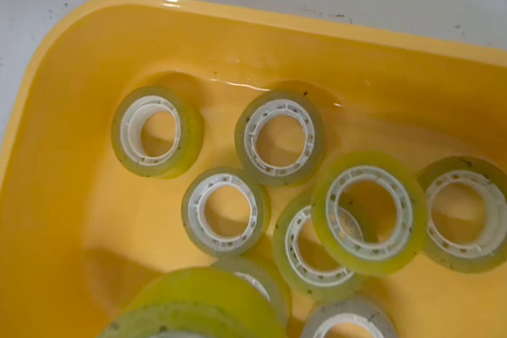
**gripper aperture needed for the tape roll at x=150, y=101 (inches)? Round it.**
Somewhere near 2 in.

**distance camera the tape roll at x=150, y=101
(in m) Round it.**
The camera is 0.23 m from the tape roll at x=150, y=101.

